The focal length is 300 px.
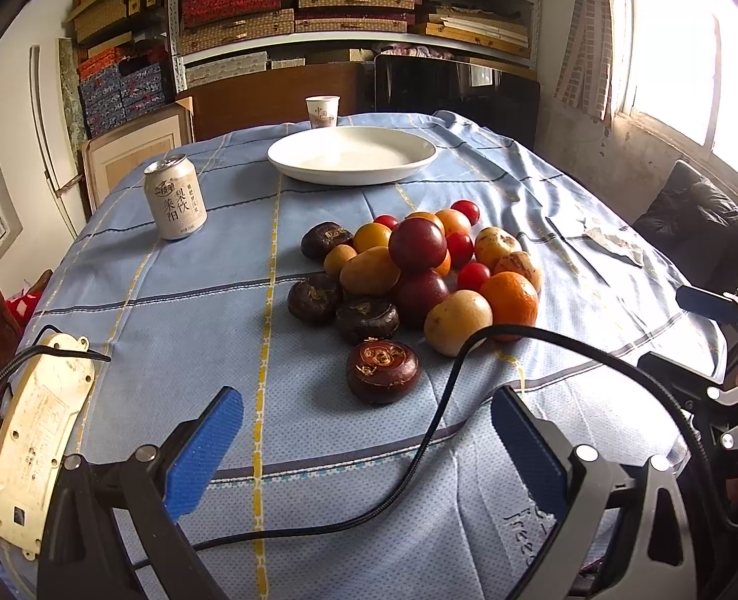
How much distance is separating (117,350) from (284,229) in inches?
8.09

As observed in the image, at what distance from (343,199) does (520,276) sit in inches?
9.26

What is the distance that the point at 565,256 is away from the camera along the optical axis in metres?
0.28

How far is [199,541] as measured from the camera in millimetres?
95

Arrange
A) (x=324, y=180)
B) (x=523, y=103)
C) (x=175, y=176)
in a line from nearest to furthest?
(x=175, y=176) → (x=324, y=180) → (x=523, y=103)

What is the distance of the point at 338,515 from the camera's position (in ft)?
0.37

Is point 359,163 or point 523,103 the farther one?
point 523,103

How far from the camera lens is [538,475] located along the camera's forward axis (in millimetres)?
66

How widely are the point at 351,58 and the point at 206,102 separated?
71.2 cm

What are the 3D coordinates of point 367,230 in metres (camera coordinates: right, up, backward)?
(-0.001, 0.059, -0.251)

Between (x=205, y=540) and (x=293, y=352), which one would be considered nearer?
(x=205, y=540)

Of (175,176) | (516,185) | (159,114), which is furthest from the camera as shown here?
(159,114)

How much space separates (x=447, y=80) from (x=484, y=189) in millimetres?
1193

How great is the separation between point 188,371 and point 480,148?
0.62m

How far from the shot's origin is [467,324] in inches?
6.70

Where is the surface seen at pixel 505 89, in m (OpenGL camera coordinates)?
(0.726, 1.124, -1.208)

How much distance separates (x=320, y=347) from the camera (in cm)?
19.8

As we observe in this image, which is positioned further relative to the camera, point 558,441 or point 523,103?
point 523,103

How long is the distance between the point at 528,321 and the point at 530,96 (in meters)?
1.75

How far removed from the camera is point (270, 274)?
25.7 cm

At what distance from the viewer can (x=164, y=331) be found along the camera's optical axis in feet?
0.67

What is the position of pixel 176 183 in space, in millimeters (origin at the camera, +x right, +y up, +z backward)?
(-202, 123, -257)

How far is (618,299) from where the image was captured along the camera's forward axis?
240 mm
